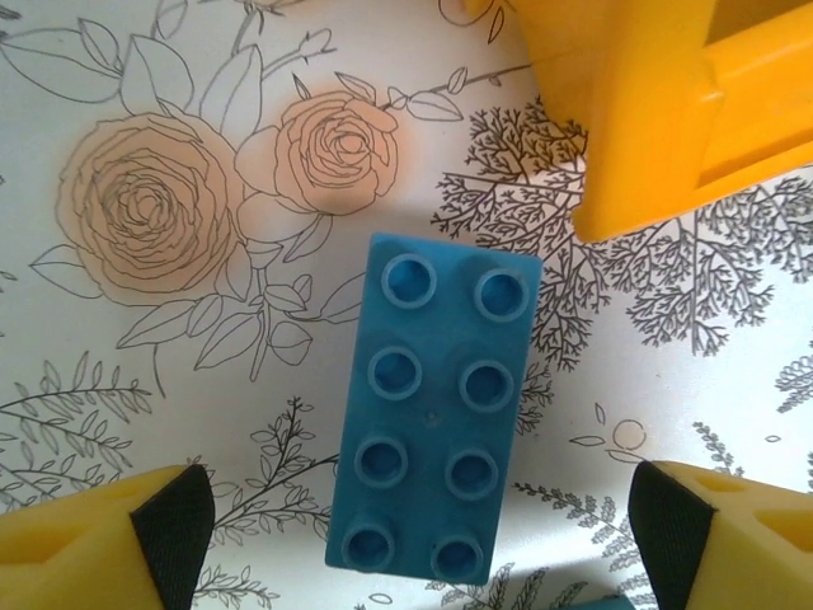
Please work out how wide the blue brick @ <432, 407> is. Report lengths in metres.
0.031 m
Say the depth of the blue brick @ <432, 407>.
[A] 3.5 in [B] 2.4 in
[A]
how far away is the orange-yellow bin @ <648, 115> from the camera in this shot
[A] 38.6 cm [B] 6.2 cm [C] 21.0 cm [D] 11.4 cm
[B]
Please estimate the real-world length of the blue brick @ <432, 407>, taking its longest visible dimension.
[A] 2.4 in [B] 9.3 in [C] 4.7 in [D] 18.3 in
[A]
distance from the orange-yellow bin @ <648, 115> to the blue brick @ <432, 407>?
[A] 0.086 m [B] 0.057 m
[B]
